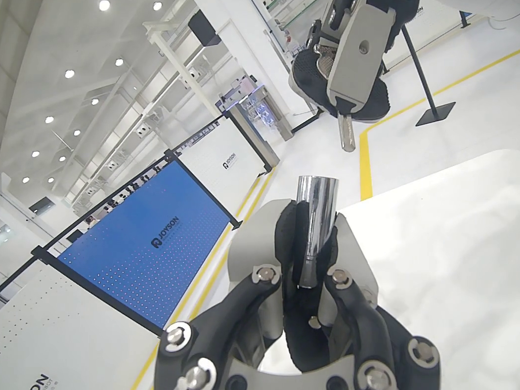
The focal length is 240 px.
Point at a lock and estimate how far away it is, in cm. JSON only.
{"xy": [317, 212], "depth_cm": 10.1}
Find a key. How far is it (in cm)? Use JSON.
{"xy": [345, 131], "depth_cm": 12.3}
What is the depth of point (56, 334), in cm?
142.2
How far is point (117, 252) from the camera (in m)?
1.88
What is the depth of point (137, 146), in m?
5.45
